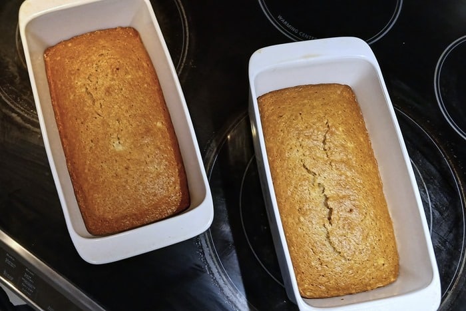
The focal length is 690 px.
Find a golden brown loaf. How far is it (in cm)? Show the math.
Position in the image: (328, 190)
Edges: (300, 86), (356, 292)
Apparent size = sqrt((356 - 300)^2 + (292 - 86)^2) = 213 px
Physical size ≈ 20.5 cm
Depth = focal length * physical size / apparent size = 690 * 20.5 / 213 = 66.4 cm
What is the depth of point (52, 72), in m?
0.68
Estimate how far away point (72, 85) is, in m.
0.67
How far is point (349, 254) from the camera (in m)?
0.65
